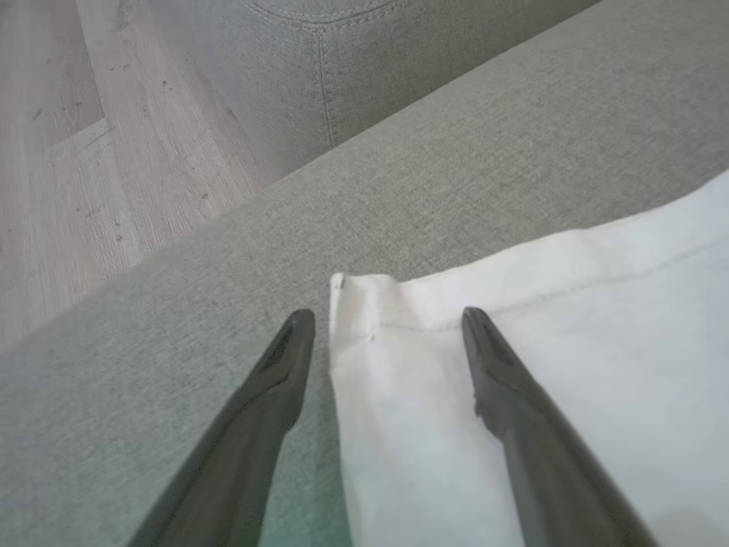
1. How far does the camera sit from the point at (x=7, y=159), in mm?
From where the picture was taken, the point at (x=7, y=159) is about 801 millimetres away.
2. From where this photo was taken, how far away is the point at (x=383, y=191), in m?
The estimated depth of the point at (x=383, y=191) from the camera is 0.142 metres.
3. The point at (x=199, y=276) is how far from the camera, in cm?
Looking through the camera, the point at (x=199, y=276) is about 14.3 centimetres away.
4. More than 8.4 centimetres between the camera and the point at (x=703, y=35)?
Yep.
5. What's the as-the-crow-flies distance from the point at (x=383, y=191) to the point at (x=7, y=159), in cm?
Taking depth into account, the point at (x=383, y=191) and the point at (x=7, y=159) are 103.0 centimetres apart.
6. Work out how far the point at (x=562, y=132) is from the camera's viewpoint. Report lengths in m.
The z-distance from the camera to the point at (x=562, y=132) is 0.134 metres.
